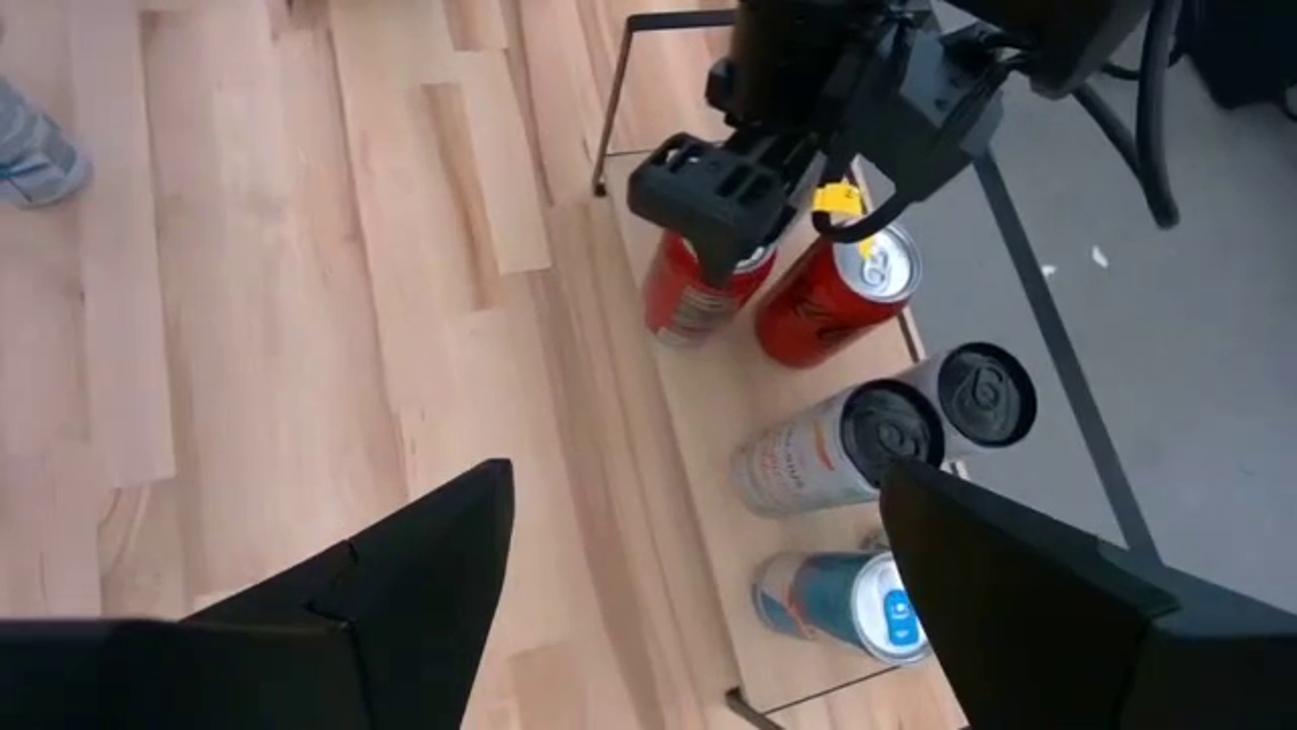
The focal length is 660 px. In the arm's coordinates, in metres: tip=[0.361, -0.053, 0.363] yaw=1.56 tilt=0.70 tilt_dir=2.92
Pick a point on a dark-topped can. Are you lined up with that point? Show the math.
Dark-topped can: pixel (989, 392)
Where the gripper would land if lowered vertically: (566, 560)
Offset right in the image ~ 0.198 m
Offset up in the image ~ 0.076 m
Image right, in the arm's axes = (cos(yaw), sin(yaw)) = (cos(1.56), sin(1.56)) = (0.011, 1.000)
Image up, in the arm's axes = (-sin(yaw), cos(yaw)) = (-1.000, 0.011)
Move = offset right * image right + offset up * image up = 0.198 * (0.011, 1.000) + 0.076 * (-1.000, 0.011) = (-0.074, 0.199) m
New position = tip + move = (0.361, -0.053) + (-0.074, 0.199) = (0.287, 0.146) m
Length of the move = sqrt((-0.074)**2 + 0.199**2) = 0.212 m
Lined up (within 0.02 m)? 0.212 >= 0.02, so no
